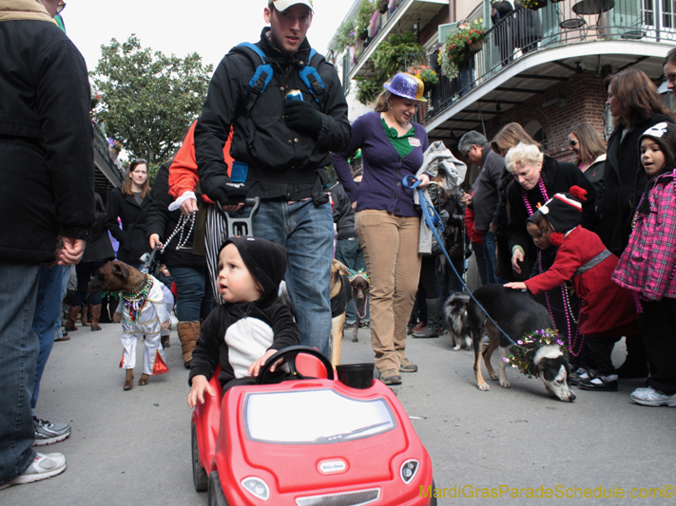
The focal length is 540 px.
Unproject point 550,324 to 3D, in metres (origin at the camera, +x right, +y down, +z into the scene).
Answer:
(1.59, 0.53, 3.99)

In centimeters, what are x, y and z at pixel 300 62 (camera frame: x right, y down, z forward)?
(-22, -111, 313)

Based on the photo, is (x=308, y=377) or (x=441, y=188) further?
(x=441, y=188)

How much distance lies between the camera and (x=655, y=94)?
13.3 feet

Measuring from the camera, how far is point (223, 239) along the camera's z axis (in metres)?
3.04

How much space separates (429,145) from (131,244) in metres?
4.59

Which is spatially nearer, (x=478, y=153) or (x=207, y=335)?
(x=207, y=335)

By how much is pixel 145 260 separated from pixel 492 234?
3.76m

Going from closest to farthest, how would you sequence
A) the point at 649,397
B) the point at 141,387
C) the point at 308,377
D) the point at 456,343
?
the point at 308,377
the point at 649,397
the point at 141,387
the point at 456,343

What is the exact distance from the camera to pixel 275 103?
303cm

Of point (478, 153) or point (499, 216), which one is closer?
point (499, 216)

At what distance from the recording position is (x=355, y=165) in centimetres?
2851

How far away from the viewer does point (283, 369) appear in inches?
88.9

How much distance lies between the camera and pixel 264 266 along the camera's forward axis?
257cm

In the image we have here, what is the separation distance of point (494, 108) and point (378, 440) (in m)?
15.9

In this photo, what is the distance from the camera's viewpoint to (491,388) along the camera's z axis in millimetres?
4231

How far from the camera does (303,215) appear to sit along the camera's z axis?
3081 millimetres

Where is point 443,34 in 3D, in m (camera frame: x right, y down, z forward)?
(3.45, -7.15, 17.56)

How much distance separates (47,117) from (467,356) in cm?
452

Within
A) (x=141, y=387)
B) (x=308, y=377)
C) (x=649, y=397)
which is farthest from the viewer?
(x=141, y=387)

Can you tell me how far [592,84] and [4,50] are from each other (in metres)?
13.0

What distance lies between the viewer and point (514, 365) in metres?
3.95

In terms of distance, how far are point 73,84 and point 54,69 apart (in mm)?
92
